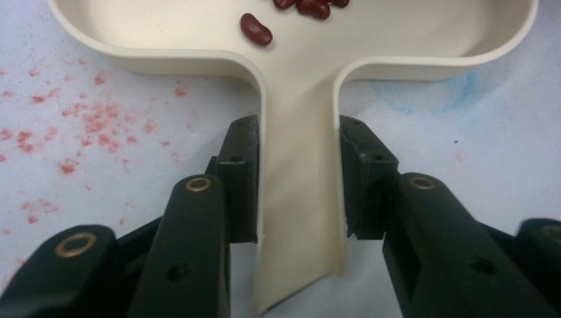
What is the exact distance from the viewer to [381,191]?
7.1cm

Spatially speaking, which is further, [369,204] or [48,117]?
[48,117]

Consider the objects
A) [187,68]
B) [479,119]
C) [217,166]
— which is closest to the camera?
[217,166]

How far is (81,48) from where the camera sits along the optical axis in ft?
0.382

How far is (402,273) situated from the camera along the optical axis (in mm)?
63

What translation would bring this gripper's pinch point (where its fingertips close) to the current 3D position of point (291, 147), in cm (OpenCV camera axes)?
(-0.1, 0.1, -0.6)

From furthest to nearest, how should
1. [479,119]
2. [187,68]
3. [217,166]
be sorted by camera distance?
[479,119], [187,68], [217,166]

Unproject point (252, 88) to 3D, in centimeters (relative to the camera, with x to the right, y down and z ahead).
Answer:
(-1.1, -2.7, 10.8)

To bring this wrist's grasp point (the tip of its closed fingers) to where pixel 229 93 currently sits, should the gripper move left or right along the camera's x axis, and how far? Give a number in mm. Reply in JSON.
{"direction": "left", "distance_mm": 25}

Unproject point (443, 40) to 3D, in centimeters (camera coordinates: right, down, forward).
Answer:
(6.4, -4.7, 11.3)

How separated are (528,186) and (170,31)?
0.152 metres

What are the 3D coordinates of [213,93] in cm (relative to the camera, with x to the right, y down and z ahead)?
(-2.7, -2.6, 11.5)

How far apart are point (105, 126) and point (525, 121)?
16.8 cm

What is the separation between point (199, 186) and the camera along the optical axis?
63 mm

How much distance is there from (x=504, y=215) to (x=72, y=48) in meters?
0.185

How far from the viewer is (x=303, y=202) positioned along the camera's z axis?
0.098m

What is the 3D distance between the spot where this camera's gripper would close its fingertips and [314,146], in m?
0.009

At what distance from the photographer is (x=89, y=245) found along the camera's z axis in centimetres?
4.7

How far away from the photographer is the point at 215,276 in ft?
0.138

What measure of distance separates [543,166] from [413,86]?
60mm

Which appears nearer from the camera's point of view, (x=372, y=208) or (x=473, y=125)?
(x=372, y=208)

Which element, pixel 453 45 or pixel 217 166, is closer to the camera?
pixel 217 166

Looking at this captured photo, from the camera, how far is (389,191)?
0.071 meters

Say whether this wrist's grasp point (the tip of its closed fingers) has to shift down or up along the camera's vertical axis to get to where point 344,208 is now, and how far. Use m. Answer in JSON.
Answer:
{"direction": "down", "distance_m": 0.019}

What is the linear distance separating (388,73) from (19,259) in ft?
0.487

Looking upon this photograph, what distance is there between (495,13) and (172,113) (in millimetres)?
132

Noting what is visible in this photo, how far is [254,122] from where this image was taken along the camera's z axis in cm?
8.8
